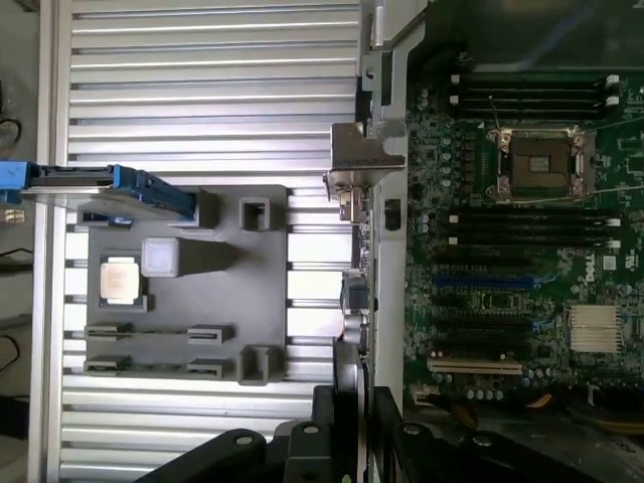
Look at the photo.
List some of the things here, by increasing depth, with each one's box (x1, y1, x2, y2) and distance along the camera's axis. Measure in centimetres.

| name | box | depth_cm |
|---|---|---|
| metal bracket | [361, 52, 382, 92] | 26.3 |
| white plastic cube | [141, 237, 181, 278] | 27.8 |
| green motherboard | [405, 72, 644, 404] | 38.2 |
| CPU processor chip | [99, 254, 148, 311] | 40.8 |

